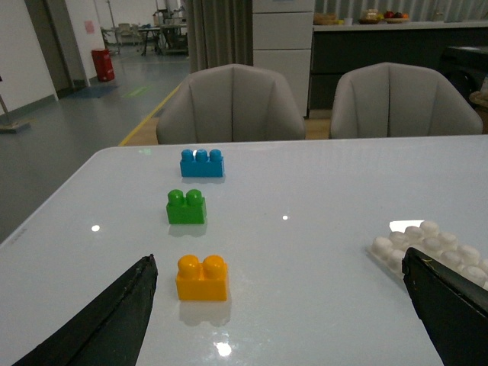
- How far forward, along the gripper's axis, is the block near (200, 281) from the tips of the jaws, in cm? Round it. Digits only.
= 20
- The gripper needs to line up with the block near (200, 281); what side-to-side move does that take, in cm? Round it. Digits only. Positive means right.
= -6
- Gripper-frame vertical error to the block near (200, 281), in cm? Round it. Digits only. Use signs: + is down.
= 23
